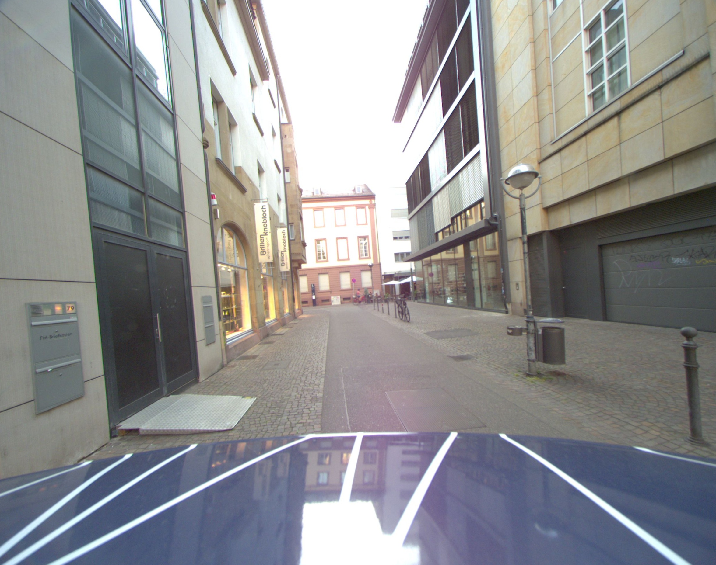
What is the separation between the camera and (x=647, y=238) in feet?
22.8

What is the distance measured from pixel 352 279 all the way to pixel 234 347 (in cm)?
2603

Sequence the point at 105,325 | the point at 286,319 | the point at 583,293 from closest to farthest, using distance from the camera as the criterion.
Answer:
the point at 105,325
the point at 583,293
the point at 286,319

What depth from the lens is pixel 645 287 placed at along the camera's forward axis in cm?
713

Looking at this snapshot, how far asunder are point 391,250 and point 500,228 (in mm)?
24750

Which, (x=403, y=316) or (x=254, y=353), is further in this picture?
(x=403, y=316)

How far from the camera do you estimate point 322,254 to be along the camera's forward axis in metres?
35.6

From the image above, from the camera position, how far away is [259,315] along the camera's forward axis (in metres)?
9.75

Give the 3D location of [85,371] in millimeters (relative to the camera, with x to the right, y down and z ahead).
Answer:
(-2803, 918, 2834)

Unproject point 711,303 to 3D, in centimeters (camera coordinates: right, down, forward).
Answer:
(758, 45, 587)

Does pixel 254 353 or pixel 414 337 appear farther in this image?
pixel 414 337

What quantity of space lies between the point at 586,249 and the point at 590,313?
6.56ft

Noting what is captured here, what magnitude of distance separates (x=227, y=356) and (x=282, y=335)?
4741 millimetres

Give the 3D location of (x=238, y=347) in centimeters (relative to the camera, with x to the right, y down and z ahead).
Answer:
(-338, 183, 774)

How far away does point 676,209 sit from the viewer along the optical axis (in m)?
6.33

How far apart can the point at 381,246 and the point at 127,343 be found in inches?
1321

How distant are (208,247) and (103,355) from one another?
3322 millimetres

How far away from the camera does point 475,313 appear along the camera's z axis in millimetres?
14146

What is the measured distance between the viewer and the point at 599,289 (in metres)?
8.26

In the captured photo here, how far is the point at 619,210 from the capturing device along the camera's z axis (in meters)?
7.19

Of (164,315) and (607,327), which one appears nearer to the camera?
(164,315)

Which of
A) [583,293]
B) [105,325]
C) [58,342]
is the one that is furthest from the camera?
[583,293]

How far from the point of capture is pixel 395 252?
36.1 m
